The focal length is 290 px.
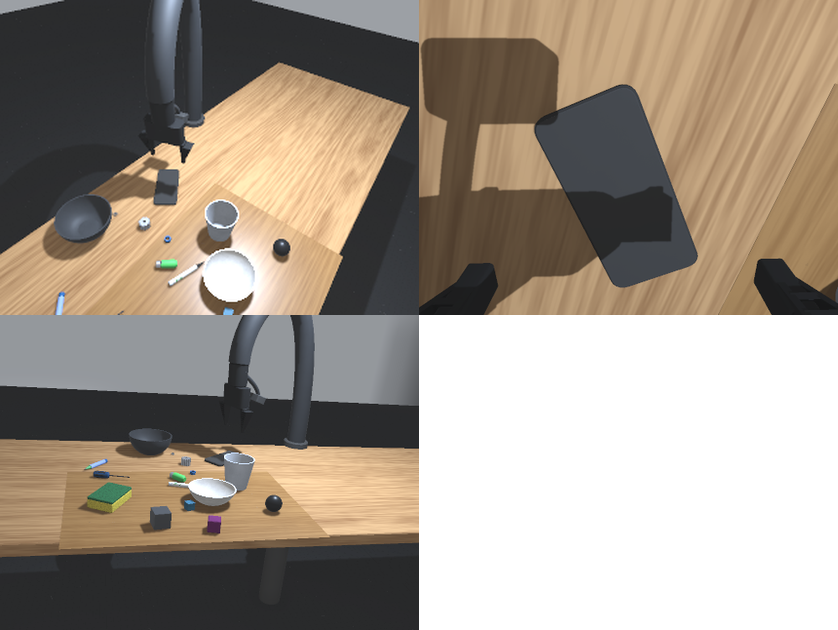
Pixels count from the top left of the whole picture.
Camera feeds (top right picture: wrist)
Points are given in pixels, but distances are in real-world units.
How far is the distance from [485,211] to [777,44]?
0.713 feet

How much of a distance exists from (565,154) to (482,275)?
0.101 meters

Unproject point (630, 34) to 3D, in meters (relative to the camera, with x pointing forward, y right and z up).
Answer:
(0.171, 0.001, 0.071)

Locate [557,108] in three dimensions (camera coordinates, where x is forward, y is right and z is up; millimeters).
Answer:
(183, -44, 31)

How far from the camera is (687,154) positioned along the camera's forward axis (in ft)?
0.645

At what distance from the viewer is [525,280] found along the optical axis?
0.226m

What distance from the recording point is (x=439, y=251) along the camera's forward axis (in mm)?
214

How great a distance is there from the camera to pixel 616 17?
0.167 m

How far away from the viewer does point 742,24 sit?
0.563 ft

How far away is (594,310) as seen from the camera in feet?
0.783

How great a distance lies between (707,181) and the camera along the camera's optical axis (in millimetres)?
204

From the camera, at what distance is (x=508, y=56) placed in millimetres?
171

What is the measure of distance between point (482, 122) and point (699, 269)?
7.40 inches

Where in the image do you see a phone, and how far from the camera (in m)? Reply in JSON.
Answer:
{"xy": [618, 185], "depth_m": 0.193}
